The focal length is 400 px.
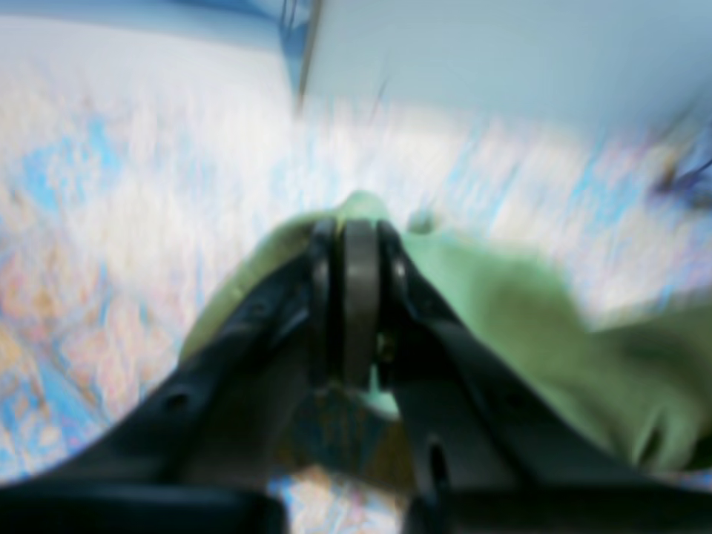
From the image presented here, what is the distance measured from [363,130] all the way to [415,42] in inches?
5.61

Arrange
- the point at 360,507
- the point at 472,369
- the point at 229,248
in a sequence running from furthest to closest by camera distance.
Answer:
the point at 229,248 → the point at 360,507 → the point at 472,369

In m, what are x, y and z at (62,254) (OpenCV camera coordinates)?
(-0.282, -0.012, 0.384)

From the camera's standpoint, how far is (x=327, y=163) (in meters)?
0.541

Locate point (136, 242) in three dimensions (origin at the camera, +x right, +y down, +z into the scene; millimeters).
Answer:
(-224, -25, 410)

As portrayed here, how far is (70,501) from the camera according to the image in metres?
0.039

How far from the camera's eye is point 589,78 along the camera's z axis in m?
0.592

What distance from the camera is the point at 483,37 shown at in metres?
0.501

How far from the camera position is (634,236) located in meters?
0.640

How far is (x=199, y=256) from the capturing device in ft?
1.379

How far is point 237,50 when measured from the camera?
0.629m

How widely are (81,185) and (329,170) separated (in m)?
0.283

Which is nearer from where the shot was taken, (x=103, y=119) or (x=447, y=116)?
(x=103, y=119)

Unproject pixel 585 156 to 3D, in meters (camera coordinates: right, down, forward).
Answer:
(0.411, -0.198, 0.722)

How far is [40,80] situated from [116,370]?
40.2cm

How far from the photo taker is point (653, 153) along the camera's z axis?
30.48 inches

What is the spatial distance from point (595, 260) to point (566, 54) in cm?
28.9

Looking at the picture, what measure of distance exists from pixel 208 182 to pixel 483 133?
0.448 m

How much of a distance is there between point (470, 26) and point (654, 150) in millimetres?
524

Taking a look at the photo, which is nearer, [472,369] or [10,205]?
[472,369]

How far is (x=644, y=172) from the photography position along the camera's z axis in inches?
29.60

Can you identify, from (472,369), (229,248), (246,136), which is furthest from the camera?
(246,136)

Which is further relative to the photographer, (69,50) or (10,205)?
(69,50)
